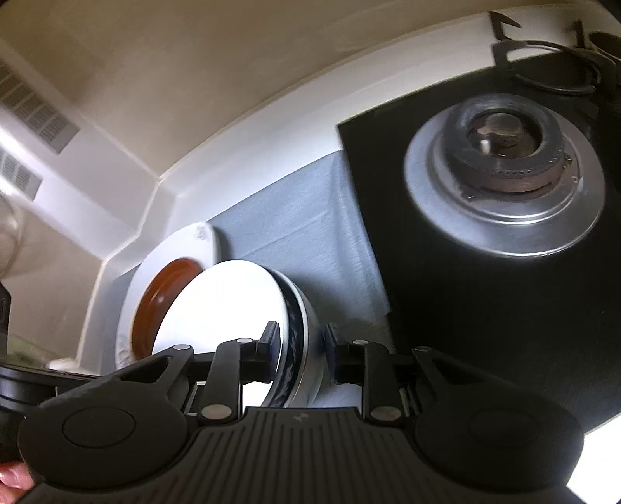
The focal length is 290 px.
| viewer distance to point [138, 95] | 0.372 m |
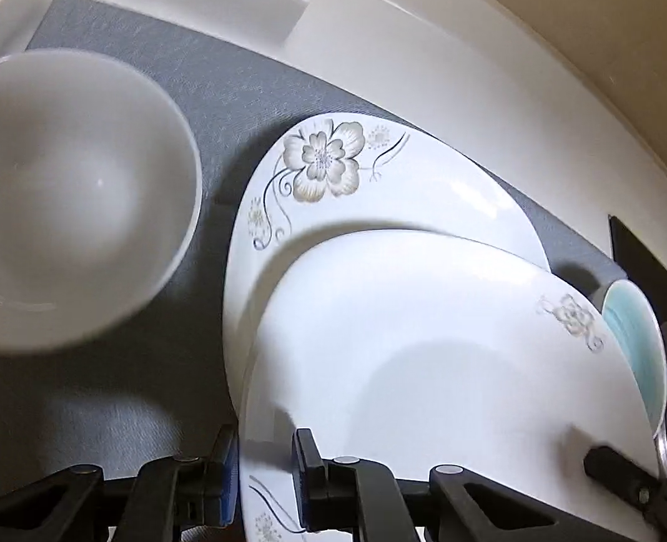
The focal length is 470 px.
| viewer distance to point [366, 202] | 0.229 m |
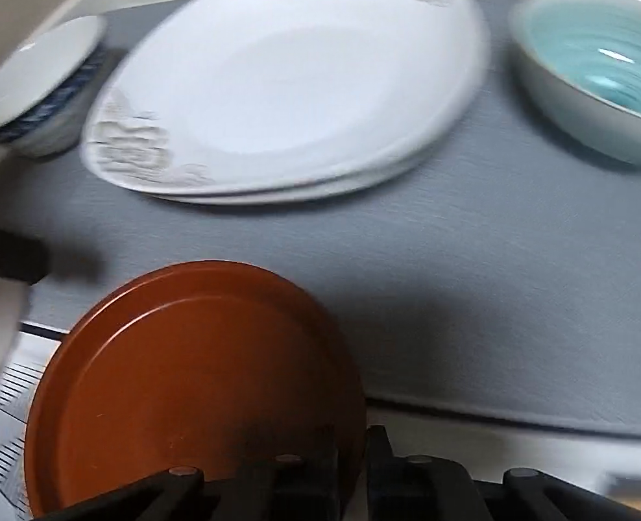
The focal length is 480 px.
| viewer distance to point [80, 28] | 0.296 m |
